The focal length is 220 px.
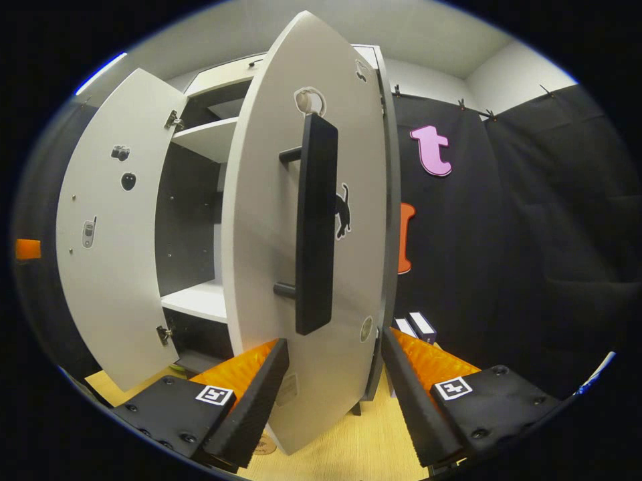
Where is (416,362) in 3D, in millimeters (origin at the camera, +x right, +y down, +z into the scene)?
(49, 72, 87)

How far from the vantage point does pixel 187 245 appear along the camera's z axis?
513 millimetres

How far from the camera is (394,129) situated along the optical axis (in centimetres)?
28.6

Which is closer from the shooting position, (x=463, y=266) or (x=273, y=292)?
(x=273, y=292)

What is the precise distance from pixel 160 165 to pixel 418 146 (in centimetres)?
87.8

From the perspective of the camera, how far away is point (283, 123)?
0.14 meters

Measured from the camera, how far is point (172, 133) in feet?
1.21

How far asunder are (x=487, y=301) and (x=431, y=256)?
0.38 m

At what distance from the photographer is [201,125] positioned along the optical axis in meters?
0.36

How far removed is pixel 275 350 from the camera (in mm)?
120

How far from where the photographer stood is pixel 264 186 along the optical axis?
12.9cm

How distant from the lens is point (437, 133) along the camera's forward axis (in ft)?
2.35

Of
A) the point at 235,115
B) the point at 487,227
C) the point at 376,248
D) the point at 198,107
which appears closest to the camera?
the point at 376,248

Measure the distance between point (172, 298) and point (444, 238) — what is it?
34.66 inches

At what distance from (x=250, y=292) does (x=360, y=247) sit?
0.480 ft

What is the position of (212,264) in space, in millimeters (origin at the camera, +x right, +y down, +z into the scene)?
(-359, 89, 637)

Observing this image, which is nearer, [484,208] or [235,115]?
[235,115]
